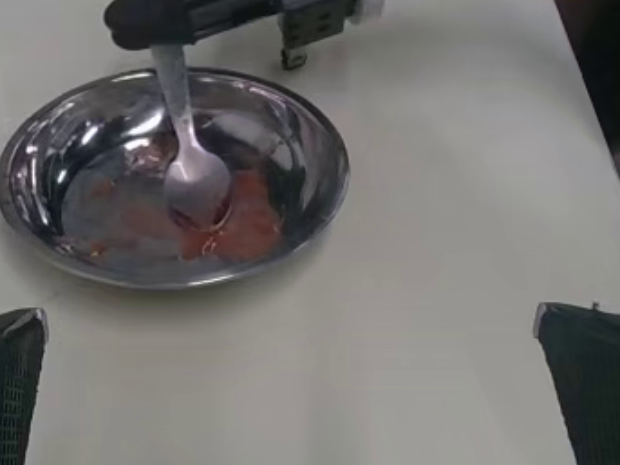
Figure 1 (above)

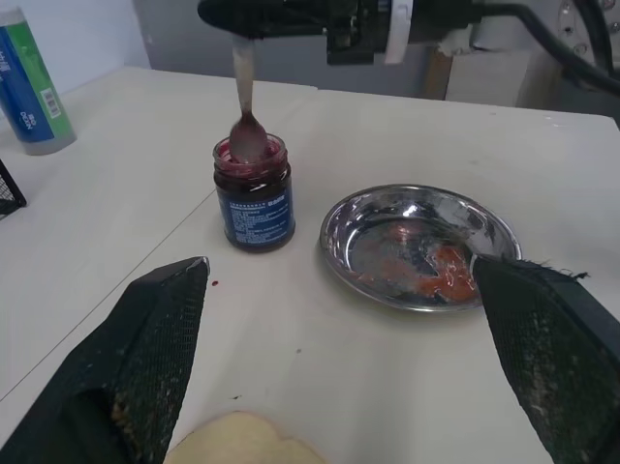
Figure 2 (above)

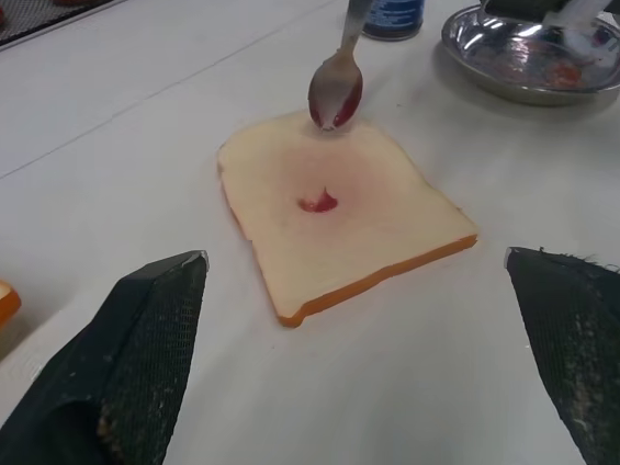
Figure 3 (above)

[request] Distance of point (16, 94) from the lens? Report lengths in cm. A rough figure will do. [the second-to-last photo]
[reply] 41 cm.
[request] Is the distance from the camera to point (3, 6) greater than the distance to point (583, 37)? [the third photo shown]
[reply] Yep.
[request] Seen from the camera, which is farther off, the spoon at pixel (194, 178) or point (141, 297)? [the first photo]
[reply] The spoon at pixel (194, 178).
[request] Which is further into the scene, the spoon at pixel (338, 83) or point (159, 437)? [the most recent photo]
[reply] The spoon at pixel (338, 83).
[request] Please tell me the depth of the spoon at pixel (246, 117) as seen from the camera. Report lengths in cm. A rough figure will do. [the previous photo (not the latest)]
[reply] 27 cm.
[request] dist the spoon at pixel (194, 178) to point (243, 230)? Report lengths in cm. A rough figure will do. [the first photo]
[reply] 4 cm.
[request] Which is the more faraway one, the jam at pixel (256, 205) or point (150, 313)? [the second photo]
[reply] The jam at pixel (256, 205).
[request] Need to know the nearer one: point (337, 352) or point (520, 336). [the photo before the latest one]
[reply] Point (520, 336).
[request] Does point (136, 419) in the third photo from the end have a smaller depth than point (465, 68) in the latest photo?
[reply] Yep.
